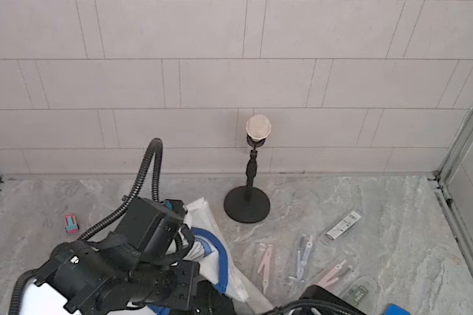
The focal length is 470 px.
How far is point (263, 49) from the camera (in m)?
0.998
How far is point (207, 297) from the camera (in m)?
0.781
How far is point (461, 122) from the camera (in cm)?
113.2
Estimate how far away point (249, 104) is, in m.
1.108
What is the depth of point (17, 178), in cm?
122.5
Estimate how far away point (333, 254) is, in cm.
107.1
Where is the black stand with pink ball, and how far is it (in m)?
(249, 203), 1.152 m
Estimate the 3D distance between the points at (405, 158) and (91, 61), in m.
0.809
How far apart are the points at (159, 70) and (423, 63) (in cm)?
57.0
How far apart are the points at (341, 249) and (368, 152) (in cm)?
28.9
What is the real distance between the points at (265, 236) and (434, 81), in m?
0.508
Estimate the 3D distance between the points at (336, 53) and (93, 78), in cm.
52.7
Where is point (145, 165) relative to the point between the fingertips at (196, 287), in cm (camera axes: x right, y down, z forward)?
-5.8, -16.9, -17.7
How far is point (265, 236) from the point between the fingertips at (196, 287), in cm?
41.4
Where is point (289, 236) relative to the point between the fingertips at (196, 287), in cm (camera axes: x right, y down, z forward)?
21.1, -6.2, 37.6
